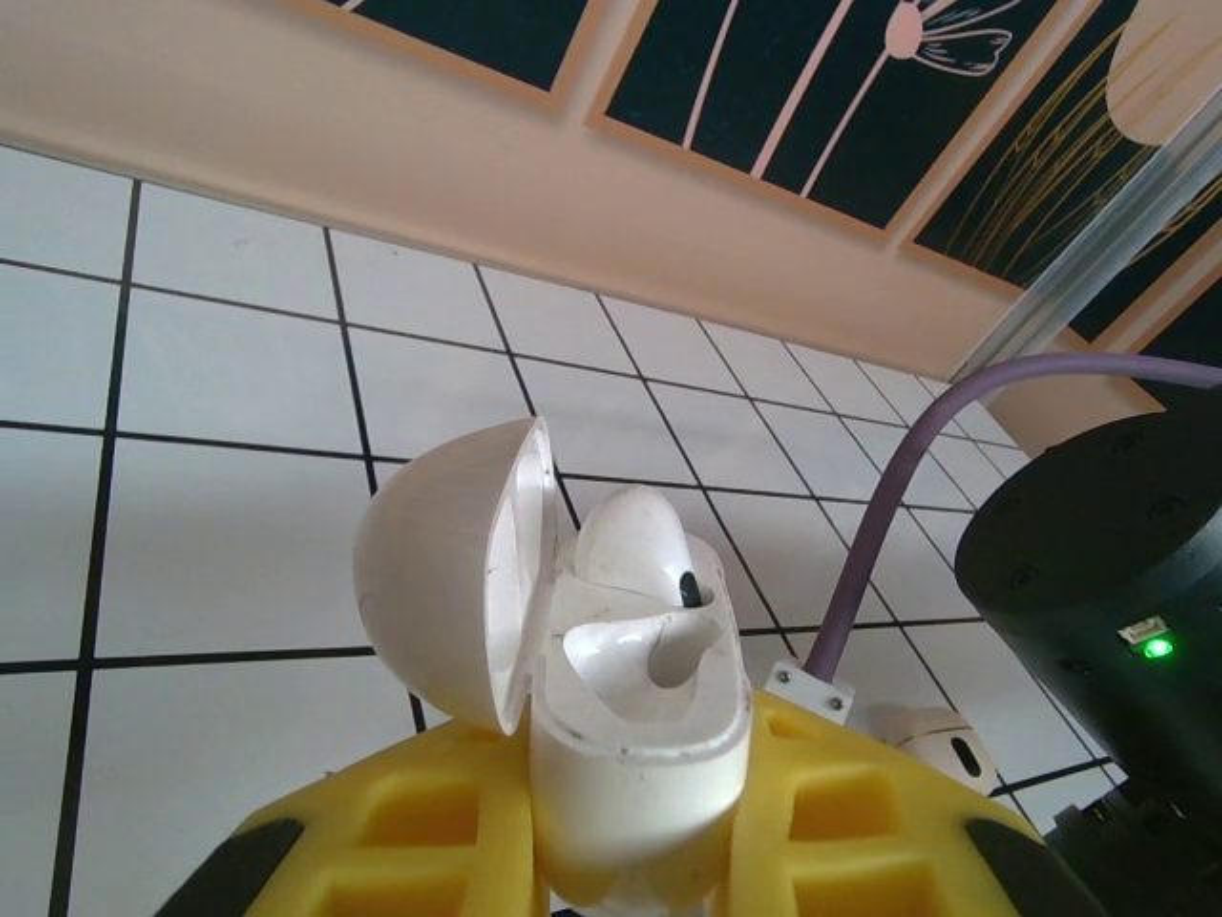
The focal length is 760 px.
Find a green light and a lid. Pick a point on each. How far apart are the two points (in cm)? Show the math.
Green light: pixel (1156, 648), depth ≈ 13.1 cm
Lid: pixel (455, 539), depth ≈ 6.5 cm
Gap across the image ≈ 11.3 cm
Depth gap = 13.1 − 6.5 = 6.6 cm
Straight-line distance = √(gap across the image² + depth gap²) = √(11.3² + 6.6²) = 13.1 cm
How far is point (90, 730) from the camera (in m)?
0.215
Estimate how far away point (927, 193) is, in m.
0.674
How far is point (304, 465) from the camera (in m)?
0.322
